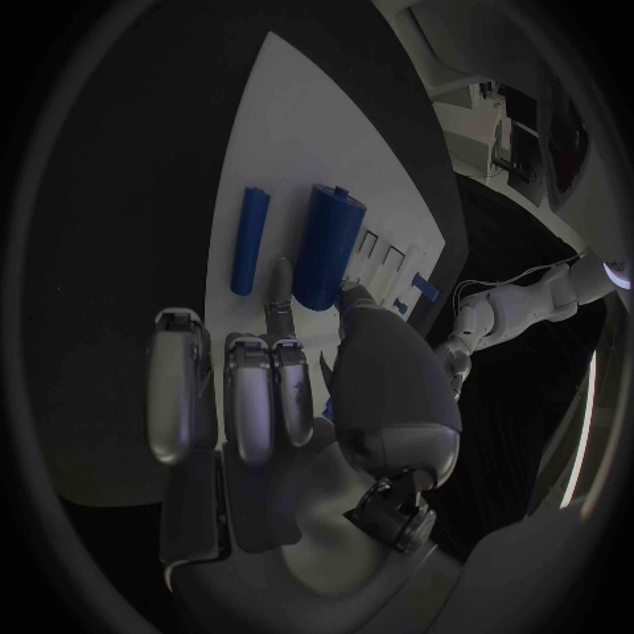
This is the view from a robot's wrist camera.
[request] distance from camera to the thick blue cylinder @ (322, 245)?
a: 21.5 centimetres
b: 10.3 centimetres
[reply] b
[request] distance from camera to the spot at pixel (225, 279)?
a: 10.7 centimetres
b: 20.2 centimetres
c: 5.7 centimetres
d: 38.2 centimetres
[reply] a
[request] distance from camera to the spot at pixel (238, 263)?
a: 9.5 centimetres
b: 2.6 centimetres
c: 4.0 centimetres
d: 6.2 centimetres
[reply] a
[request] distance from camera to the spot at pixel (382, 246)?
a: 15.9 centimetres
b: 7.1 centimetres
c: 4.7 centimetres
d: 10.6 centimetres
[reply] a
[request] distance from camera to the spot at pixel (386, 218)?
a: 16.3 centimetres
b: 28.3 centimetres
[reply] a
